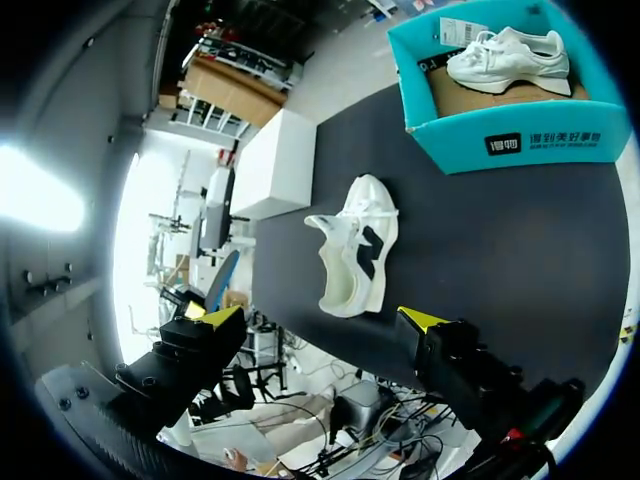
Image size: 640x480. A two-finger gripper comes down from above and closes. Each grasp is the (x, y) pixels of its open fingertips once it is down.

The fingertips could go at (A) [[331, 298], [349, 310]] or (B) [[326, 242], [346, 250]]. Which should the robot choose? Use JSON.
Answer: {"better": "B", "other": "finger_hits_object"}

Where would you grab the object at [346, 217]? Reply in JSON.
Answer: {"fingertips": [[323, 237], [335, 208]]}

